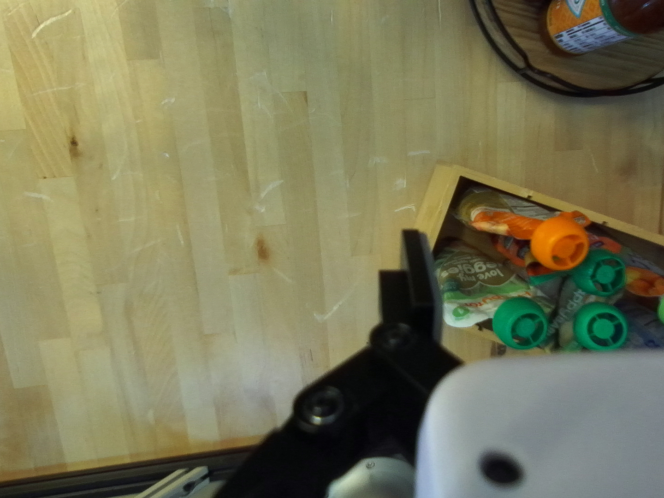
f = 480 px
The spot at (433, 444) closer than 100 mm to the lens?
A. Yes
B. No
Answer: A
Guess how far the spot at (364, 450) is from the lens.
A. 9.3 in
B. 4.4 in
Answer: B
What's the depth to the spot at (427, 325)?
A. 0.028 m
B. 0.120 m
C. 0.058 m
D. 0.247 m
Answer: B
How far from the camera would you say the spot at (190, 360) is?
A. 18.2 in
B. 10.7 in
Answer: A
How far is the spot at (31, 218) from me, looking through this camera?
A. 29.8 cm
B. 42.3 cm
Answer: B
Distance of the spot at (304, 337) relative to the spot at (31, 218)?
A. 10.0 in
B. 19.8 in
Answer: A
